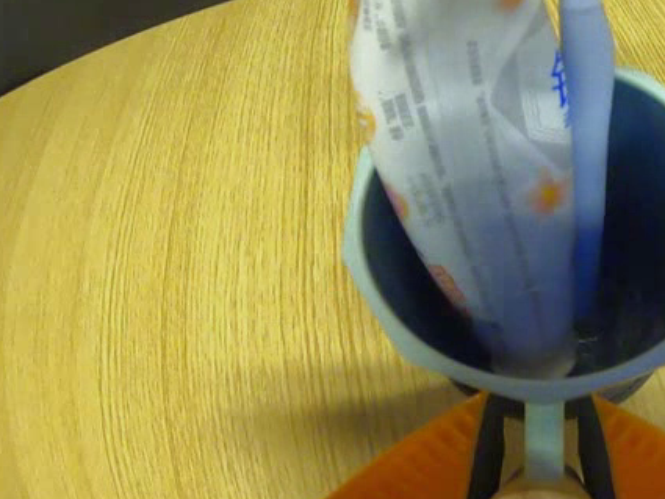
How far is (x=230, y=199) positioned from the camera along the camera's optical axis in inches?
12.09

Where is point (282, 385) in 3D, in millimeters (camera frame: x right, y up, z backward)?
(-29, -76, -246)

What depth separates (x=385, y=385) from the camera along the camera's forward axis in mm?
228

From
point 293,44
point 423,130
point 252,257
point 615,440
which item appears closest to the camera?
point 423,130

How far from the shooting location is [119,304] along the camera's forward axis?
304mm

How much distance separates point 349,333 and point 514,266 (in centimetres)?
15.6

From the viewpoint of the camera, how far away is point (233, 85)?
0.356 m

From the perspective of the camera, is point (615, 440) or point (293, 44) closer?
point (615, 440)

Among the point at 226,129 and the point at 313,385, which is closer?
the point at 313,385

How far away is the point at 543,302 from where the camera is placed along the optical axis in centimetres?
10.3

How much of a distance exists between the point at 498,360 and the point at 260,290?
0.564 feet

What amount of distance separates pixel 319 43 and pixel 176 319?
0.238 meters

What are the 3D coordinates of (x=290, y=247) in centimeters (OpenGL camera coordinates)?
(-2.4, 0.1, -27.7)

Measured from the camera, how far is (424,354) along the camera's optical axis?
0.100 m

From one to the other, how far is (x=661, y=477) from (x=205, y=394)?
0.734 feet

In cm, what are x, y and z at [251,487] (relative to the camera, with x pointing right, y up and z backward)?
(-5.3, -13.5, -22.9)

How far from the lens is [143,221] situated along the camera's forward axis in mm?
327

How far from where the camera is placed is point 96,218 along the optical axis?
13.63 inches

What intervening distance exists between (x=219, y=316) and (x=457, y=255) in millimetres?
202

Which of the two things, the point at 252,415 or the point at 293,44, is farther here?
the point at 293,44

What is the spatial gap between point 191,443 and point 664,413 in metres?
0.235

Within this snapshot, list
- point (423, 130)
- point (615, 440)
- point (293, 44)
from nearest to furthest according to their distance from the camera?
point (423, 130), point (615, 440), point (293, 44)

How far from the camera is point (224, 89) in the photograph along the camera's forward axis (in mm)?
357
